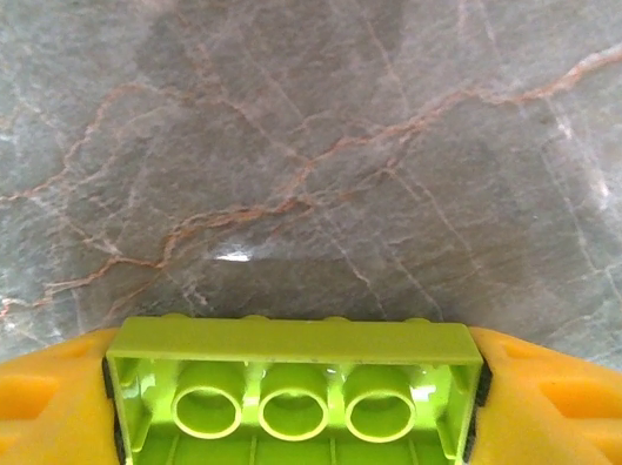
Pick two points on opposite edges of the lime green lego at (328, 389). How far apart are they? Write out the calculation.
Physical size ≈ 6.3 cm
Edges: (113, 389), (474, 389)
Apparent size = 474 - 113 = 361 px
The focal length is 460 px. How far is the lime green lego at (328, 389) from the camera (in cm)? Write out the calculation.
Distance = focal length * physical size / apparent size = 460 * 6.3 / 361 = 8.0 cm
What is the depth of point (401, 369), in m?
0.082
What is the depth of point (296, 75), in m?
0.074
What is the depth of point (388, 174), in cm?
8.0
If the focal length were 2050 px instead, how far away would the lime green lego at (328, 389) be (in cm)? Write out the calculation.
Distance = focal length * physical size / apparent size = 2050 * 6.3 / 361 = 35.8 cm
